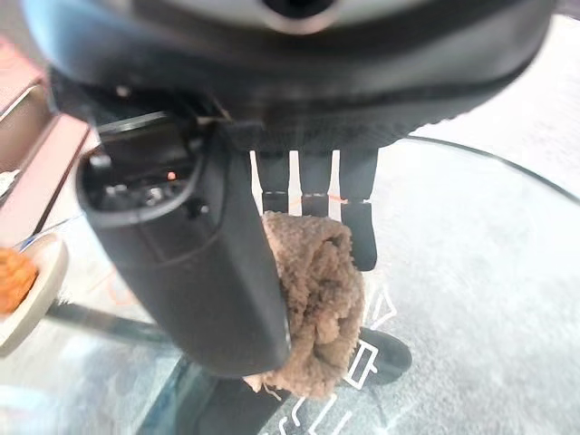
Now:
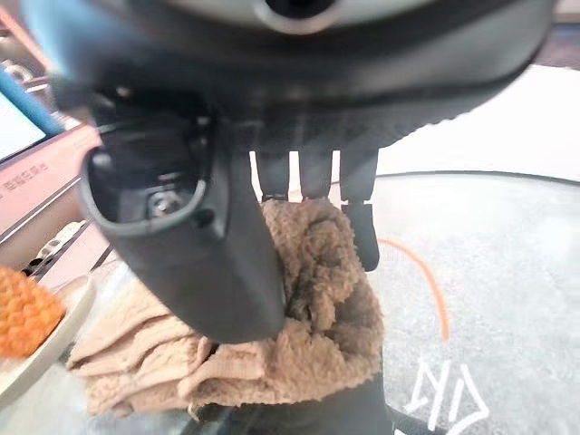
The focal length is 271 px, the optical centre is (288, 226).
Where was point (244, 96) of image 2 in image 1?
on the gripper
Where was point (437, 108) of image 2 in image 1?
on the gripper
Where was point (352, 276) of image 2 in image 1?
moved
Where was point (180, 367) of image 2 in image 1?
hidden
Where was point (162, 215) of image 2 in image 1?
moved
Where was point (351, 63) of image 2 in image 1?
on the gripper
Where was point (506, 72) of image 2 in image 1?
on the gripper
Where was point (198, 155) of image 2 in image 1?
on the gripper
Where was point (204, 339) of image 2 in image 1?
hidden
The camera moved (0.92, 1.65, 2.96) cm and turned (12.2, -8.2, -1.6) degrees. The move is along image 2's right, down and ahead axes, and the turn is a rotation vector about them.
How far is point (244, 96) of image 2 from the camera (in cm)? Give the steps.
In image 1: it moves with the camera, so can't triangulate
Estimated depth: about 5.0 cm
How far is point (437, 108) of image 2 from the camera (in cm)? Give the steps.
In image 1: it moves with the camera, so can't triangulate
Estimated depth: about 5.7 cm
